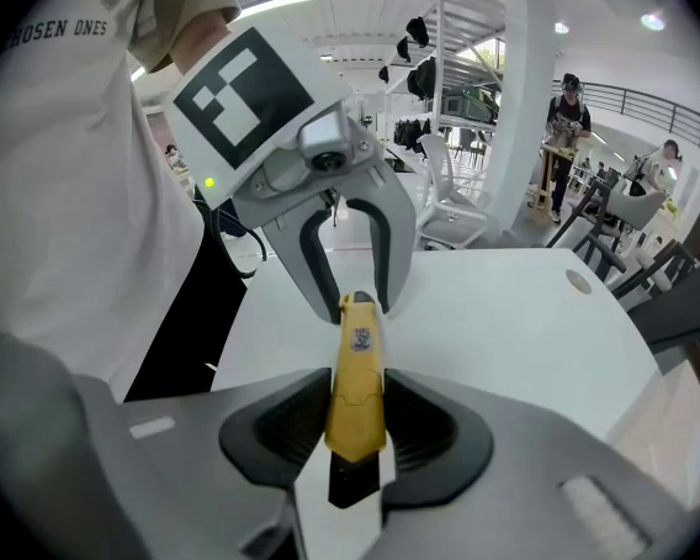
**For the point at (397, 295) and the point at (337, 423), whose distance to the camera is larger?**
point at (397, 295)

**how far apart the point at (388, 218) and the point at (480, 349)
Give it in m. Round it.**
0.15

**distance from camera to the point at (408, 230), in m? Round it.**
0.12

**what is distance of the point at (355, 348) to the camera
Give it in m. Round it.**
0.12

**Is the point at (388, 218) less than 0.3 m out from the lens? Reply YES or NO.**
YES

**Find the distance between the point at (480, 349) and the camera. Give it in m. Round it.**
0.15

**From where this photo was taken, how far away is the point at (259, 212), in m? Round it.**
0.11

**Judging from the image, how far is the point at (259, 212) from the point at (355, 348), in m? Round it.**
0.11

